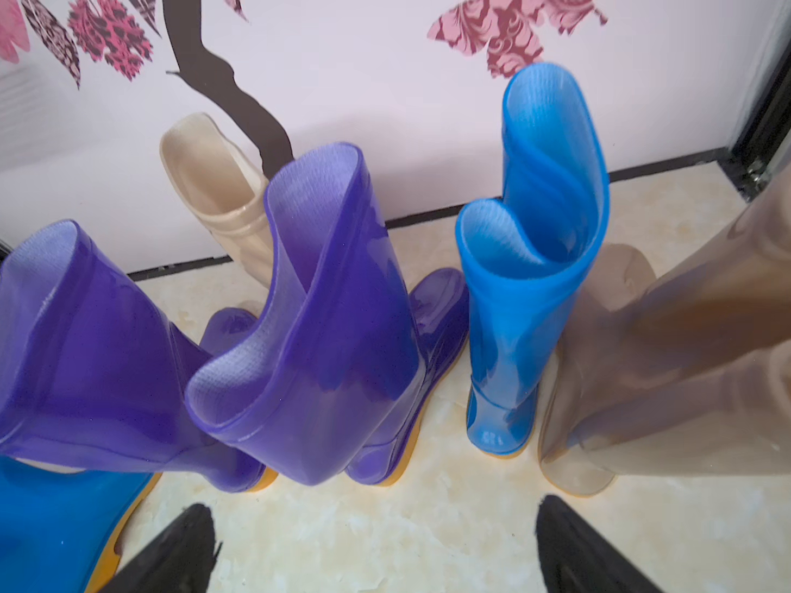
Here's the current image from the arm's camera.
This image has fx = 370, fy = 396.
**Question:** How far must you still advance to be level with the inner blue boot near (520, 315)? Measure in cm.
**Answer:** Looks like 6 cm.

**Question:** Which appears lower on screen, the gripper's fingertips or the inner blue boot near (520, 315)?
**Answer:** The gripper's fingertips are lower in the picture.

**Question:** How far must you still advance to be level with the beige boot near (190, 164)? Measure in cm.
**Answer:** Looks like 26 cm.

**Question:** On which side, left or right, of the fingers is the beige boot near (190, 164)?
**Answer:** Hmm, left.

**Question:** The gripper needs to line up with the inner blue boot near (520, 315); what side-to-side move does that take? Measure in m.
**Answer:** It comes to 0.05 m right.

